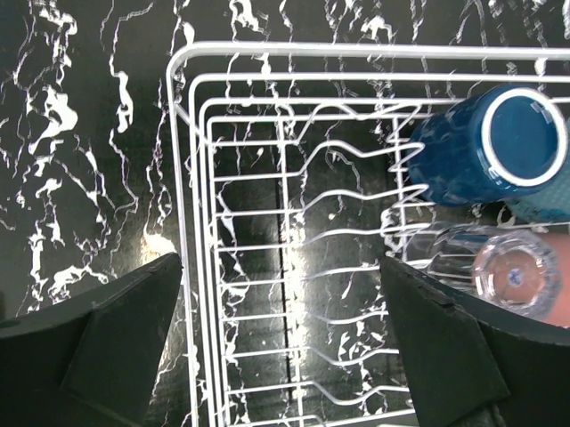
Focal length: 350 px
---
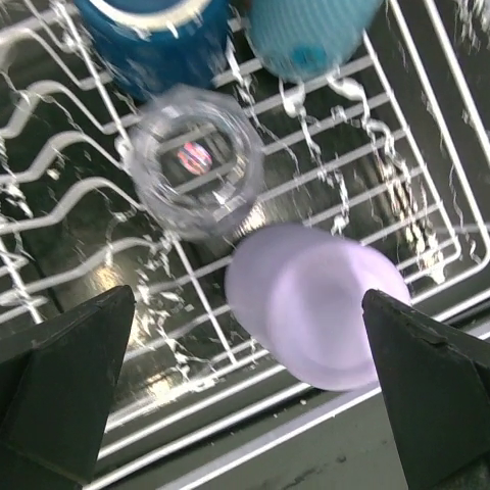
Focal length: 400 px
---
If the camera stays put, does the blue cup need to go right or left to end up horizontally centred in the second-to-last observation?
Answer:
left
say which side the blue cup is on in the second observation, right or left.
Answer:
left
